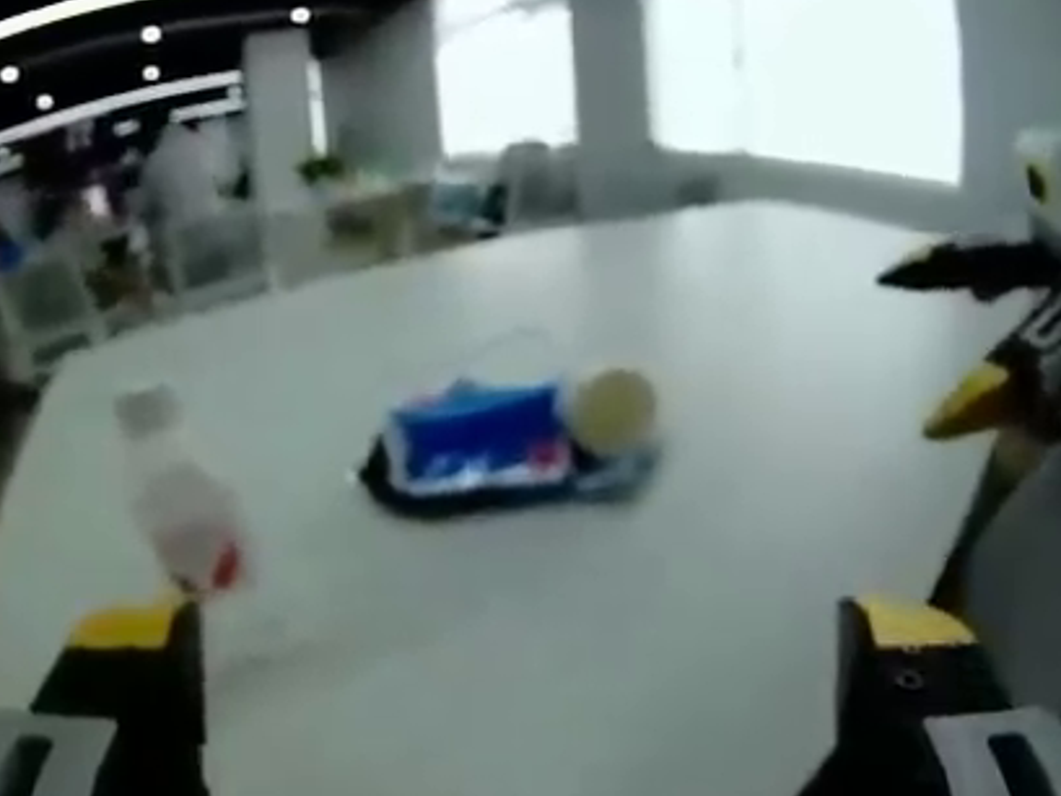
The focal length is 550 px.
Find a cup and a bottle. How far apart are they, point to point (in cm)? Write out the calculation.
Cup: at (610, 408), depth ≈ 42.1 cm
Bottle: at (190, 517), depth ≈ 22.8 cm
Difference in the image plane ≈ 23.5 cm
Depth difference = 42.1 − 22.8 = 19.3 cm
Straight-line distance = √(difference in the image plane² + depth difference²) = √(23.5² + 19.3²) = 30.4 cm
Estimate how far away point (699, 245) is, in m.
1.23
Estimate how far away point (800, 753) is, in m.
0.20
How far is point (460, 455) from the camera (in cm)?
42.2
